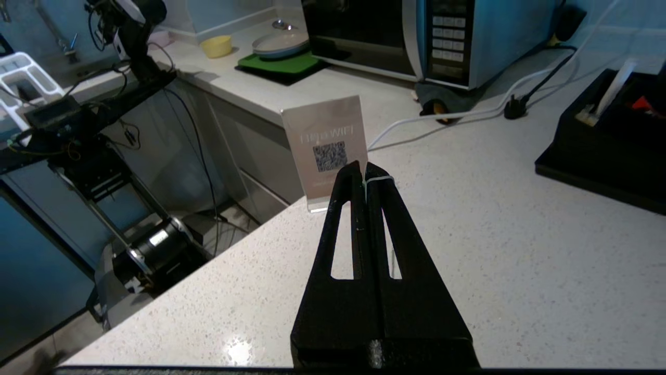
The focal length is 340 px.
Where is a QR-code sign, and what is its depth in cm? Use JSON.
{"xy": [329, 152], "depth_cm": 44.1}
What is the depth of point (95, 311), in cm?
119.0
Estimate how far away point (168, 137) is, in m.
1.448
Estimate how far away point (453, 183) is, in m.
0.477
